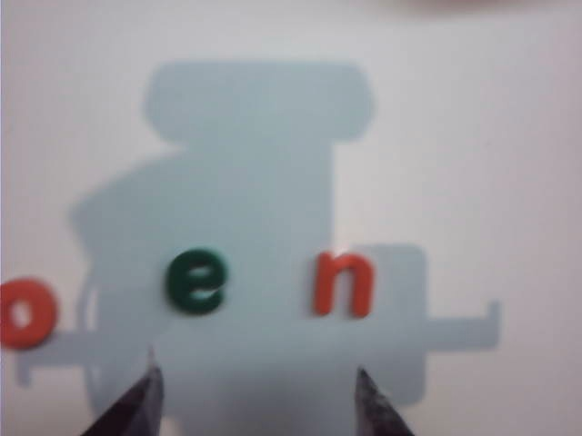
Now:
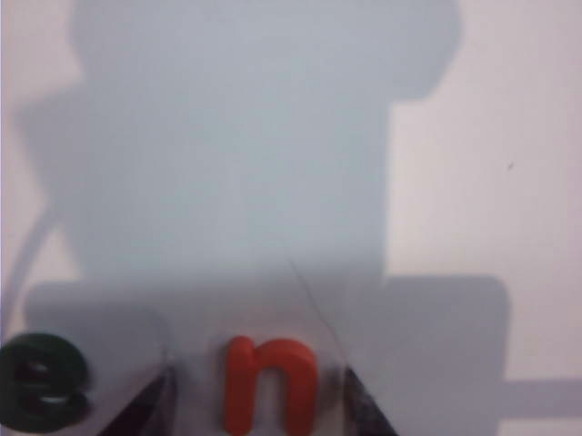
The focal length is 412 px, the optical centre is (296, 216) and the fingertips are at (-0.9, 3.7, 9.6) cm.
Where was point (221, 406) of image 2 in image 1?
[310, 299]
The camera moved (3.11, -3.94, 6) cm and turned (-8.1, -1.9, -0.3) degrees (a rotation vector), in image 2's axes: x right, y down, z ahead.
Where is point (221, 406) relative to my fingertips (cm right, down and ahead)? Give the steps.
Match in image 1: (310, 299)
Lens distortion: small
With the camera's turn undone = (310, 299) rotated by (8.1, 1.9, 0.3) degrees = (323, 240)
Parallax in y = 240 - 406 = -166 px
Pixels from centre = 240 - 216 = 24 px
Depth = (focal length * move down - pixels from centre * move ahead) / parallax = (412 * (-3.94) - 24 * 6) / (-166) = (-1623.28 - 144) / (-166) = -1767.28 / (-166) = 10.6 cm
Right of the camera = (x - centre x) * depth / focal length = (221 - 296) * 10.6 / 412 = -1.9 cm
Down from the camera = (y - centre y) * depth / focal length = (406 - 216) * 10.6 / 412 = 4.9 cm
From the fingertips = (right, down, depth) - fingertips = (-1.9, 4.9, 10.6) - (-0.9, 3.7, 9.6) = (-1.0, 1.2, 1.0) cm
Would closing now pinch that exact spot? maybe
